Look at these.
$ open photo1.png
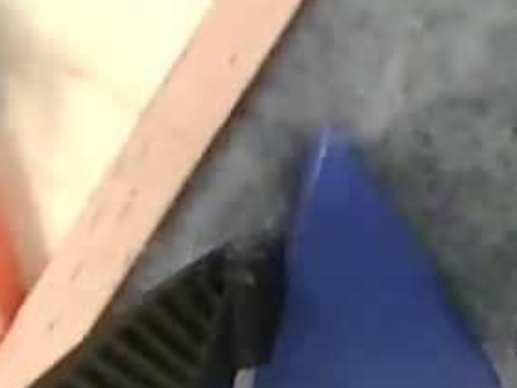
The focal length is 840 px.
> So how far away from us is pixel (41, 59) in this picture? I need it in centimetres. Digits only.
11.5
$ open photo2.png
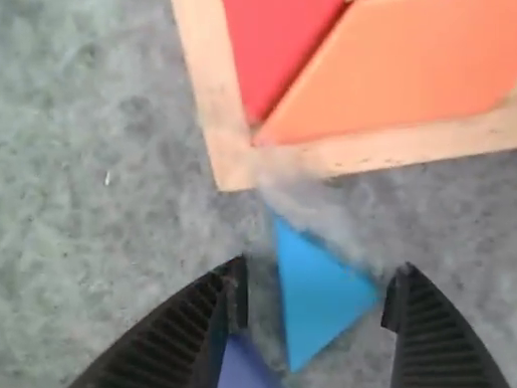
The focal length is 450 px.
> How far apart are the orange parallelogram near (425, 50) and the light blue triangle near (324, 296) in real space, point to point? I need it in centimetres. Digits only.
6.5
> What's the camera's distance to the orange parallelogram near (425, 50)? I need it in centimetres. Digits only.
9.0
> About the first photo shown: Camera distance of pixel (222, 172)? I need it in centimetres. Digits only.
12.2
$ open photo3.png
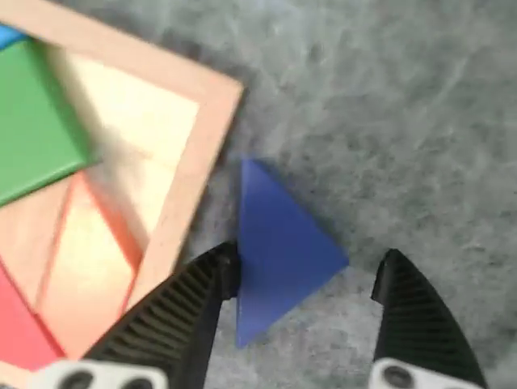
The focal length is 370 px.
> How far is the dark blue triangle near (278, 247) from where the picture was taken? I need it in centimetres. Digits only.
11.2
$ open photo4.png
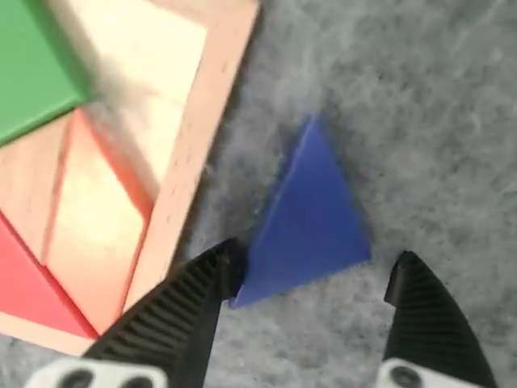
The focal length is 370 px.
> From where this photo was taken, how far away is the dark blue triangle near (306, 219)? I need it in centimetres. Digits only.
10.6
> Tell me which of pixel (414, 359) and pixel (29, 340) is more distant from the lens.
pixel (29, 340)
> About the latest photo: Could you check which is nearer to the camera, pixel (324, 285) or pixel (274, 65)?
pixel (274, 65)
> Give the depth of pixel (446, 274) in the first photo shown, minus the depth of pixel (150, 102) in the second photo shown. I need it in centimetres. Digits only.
2.0
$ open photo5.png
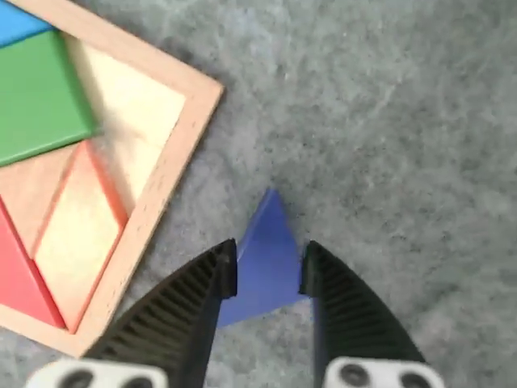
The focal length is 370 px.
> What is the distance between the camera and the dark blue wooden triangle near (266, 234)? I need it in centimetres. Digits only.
13.4
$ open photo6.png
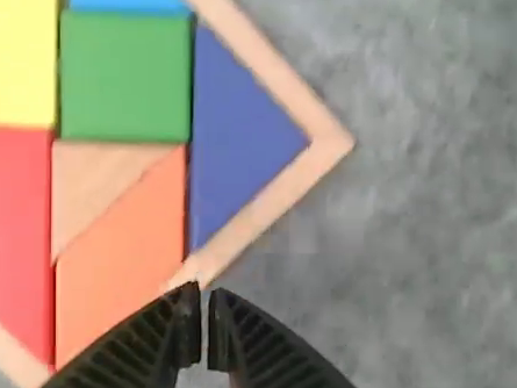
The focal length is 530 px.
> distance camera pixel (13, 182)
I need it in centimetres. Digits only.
14.3
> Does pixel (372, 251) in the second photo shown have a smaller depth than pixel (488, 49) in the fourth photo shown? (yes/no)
no
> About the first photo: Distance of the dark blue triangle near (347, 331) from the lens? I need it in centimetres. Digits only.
11.8
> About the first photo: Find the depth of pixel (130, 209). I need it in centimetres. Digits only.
11.3
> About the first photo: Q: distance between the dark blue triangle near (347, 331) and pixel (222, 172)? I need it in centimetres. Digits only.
2.8
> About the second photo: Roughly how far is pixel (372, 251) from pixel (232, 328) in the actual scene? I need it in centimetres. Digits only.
4.2
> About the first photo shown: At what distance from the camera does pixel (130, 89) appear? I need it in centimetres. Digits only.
11.5
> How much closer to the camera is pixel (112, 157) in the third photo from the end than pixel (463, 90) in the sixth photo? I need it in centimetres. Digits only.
7.8
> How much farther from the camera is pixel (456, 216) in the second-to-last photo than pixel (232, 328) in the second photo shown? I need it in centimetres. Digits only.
3.1
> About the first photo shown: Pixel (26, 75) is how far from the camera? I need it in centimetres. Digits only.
11.5
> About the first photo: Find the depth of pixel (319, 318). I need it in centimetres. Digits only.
11.7
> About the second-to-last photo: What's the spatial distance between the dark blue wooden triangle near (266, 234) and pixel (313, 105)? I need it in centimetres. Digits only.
5.2
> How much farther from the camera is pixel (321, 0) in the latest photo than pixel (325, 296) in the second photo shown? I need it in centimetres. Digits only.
4.8
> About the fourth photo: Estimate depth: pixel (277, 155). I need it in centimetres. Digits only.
10.8
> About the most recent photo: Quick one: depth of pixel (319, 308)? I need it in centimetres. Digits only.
17.1
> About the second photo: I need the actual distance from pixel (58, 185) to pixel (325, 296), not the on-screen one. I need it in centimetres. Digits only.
7.3
